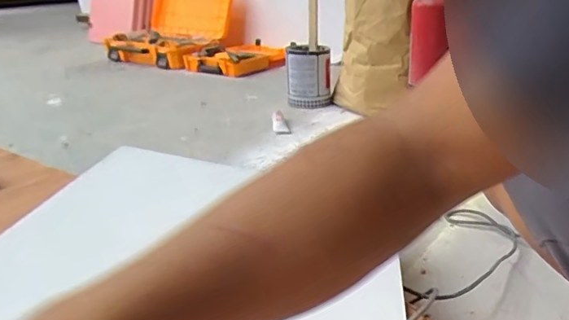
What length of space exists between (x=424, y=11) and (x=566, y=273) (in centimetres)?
100.8

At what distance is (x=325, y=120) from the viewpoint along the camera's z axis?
162.4cm

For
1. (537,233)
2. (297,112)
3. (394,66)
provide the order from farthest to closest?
(297,112), (394,66), (537,233)

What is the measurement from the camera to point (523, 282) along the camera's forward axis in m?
0.736

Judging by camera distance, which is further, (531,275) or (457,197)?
(531,275)

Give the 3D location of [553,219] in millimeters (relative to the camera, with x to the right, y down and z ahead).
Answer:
(247, 53, 398)

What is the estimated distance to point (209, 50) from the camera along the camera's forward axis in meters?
2.579

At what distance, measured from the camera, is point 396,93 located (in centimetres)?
149.4

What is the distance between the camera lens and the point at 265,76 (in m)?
2.319

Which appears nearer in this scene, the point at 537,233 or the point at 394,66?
the point at 537,233

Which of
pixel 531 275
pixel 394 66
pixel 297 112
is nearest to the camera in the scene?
pixel 531 275

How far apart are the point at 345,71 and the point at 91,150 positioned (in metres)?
0.874

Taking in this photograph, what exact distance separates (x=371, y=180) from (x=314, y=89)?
1546 millimetres

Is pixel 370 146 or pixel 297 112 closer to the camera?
pixel 370 146

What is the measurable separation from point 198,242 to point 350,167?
0.083 meters

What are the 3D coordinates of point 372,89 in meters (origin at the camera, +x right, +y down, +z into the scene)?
(0.289, -0.230, 1.533)

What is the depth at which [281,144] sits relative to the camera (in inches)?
55.15

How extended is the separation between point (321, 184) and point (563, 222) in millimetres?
284

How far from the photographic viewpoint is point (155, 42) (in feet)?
8.969

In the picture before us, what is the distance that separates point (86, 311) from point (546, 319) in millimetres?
660

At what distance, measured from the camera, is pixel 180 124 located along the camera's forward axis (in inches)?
64.29

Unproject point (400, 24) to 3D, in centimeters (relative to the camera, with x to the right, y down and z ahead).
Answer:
(35.0, -40.5, 141.5)

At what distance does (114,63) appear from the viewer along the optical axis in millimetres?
2804
